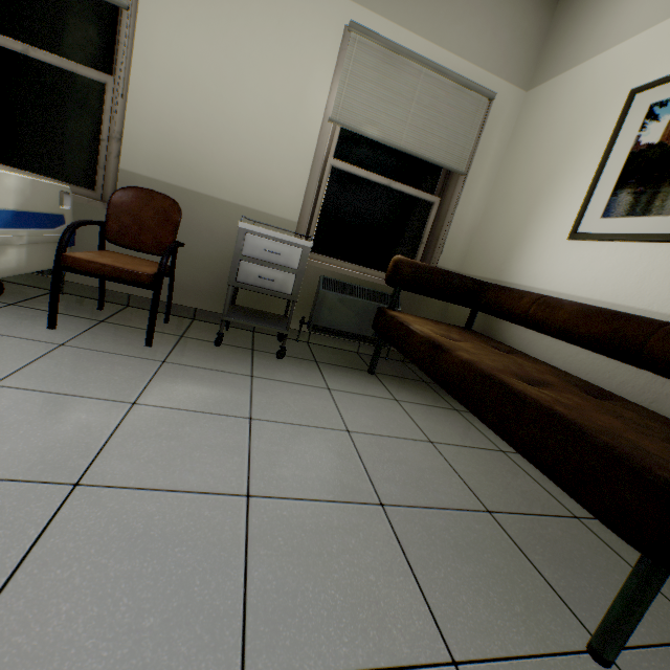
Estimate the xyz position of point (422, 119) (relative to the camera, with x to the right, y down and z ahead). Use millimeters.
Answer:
(719, -1769, 2754)

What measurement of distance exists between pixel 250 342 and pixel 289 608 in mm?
2023

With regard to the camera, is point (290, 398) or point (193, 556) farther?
point (290, 398)

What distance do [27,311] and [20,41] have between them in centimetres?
186

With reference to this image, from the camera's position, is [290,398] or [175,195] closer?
[290,398]

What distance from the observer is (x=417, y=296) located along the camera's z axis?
10.6 ft

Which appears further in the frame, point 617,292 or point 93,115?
point 93,115

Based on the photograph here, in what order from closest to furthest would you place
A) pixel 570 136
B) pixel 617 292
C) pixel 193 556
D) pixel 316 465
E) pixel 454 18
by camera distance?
1. pixel 193 556
2. pixel 316 465
3. pixel 617 292
4. pixel 570 136
5. pixel 454 18

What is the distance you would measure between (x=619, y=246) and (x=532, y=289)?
58 centimetres

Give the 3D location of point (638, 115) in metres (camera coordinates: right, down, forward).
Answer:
(1.76, -1.27, 1.95)

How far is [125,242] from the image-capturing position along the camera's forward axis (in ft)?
7.47

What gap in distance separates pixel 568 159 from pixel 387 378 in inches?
80.1

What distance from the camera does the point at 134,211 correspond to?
2.28m

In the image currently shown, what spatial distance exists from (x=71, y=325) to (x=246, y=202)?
1.49 m

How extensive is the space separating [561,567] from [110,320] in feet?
9.05

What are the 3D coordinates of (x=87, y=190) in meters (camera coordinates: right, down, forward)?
(-1.86, -1.09, 2.52)

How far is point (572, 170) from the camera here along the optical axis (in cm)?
231

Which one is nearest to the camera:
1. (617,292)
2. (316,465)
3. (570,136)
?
(316,465)

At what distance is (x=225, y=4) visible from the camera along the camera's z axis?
230 cm

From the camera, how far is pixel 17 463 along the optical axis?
1.00 meters

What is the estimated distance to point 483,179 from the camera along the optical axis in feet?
10.0

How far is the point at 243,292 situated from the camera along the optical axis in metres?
2.88

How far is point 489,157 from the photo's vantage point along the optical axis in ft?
9.87
